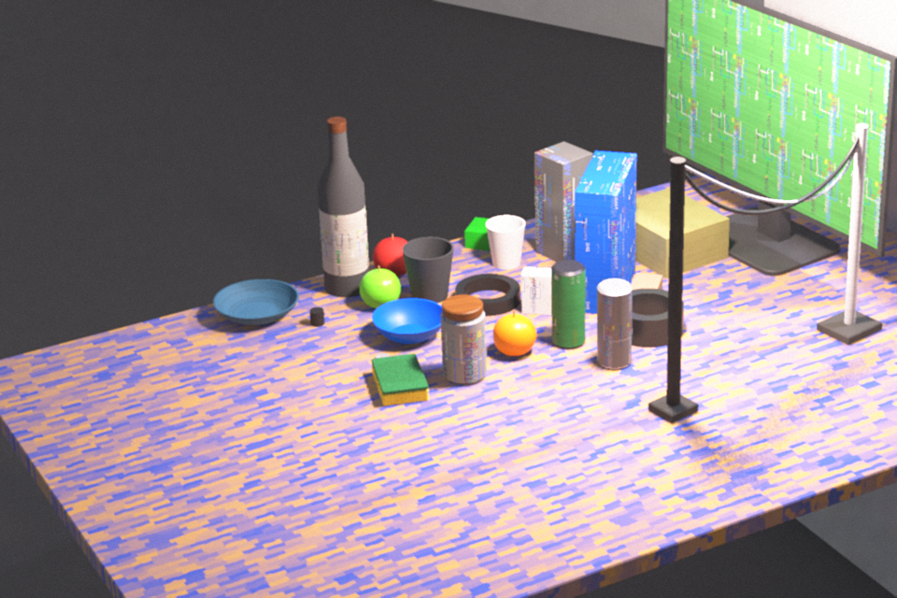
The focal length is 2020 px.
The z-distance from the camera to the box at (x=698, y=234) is 3.37 meters.
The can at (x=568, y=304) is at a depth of 3.12 meters.
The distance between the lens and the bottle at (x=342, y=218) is 3.28 meters.
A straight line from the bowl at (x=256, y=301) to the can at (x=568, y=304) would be 0.55 meters long.
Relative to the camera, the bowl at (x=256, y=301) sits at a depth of 3.33 meters.
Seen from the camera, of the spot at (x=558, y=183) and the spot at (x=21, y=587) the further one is the spot at (x=21, y=587).
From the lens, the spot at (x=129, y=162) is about 5.72 meters away.
